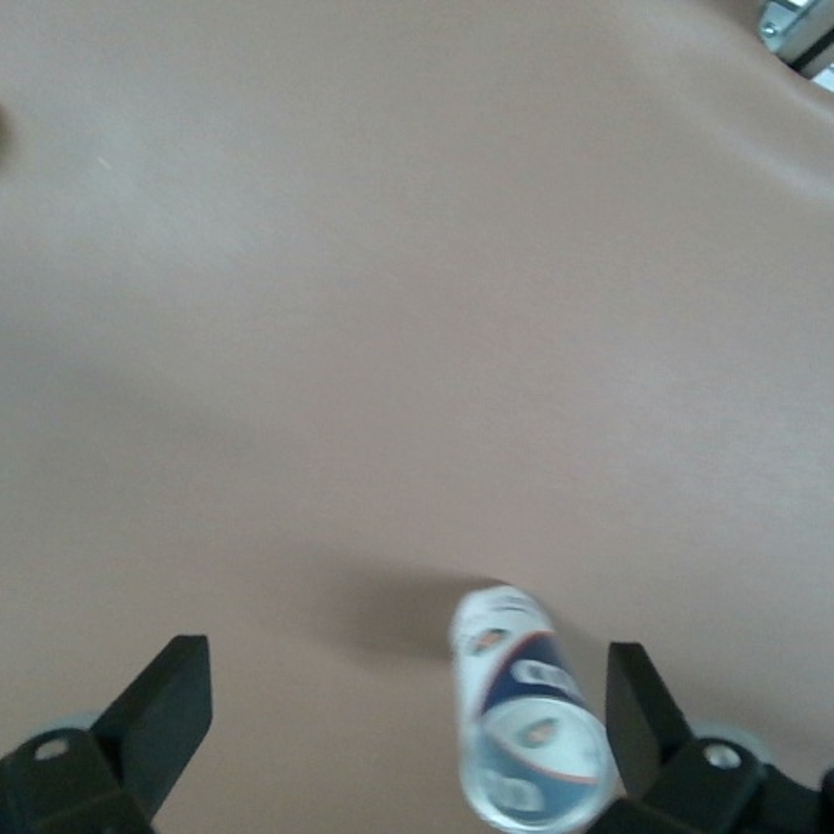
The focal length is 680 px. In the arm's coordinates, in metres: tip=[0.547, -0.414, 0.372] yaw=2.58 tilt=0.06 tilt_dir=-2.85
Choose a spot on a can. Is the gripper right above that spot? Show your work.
Can: pixel (537, 772)
Spot straight below the gripper: (420, 483)
Offset right in the picture ≈ 0.058 m
Offset up in the picture ≈ -0.126 m
Picture right, in the arm's axes = (cos(yaw), sin(yaw)) = (cos(2.58), sin(2.58)) = (-0.846, 0.533)
Picture up, in the arm's axes = (-sin(yaw), cos(yaw)) = (-0.533, -0.846)
Move = offset right · picture right + offset up · picture up = 0.058 · (-0.846, 0.533) + (-0.126) · (-0.533, -0.846) = (0.018, 0.138) m
Target = tip + move = (0.547, -0.414) + (0.018, 0.138) = (0.565, -0.276) m
Distance to move = √(0.018² + 0.138²) = 0.139 m
Lined up (within 0.02 m)? 0.139 ≥ 0.02, so no
